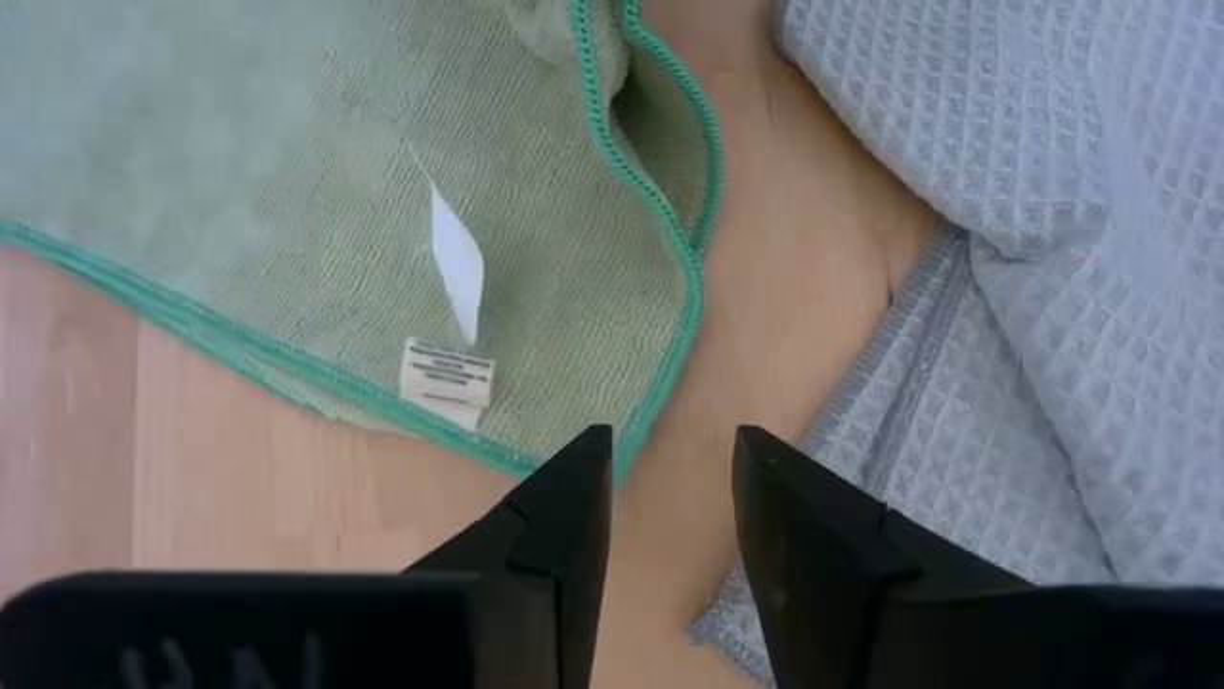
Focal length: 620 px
How wide is the white tag near (456,251), so I know how far to open the claw in mm?
14 millimetres
Guess how far the white tag near (456,251) is from the lens.
a) 638 millimetres b) 193 millimetres c) 351 millimetres d) 106 millimetres
b) 193 millimetres
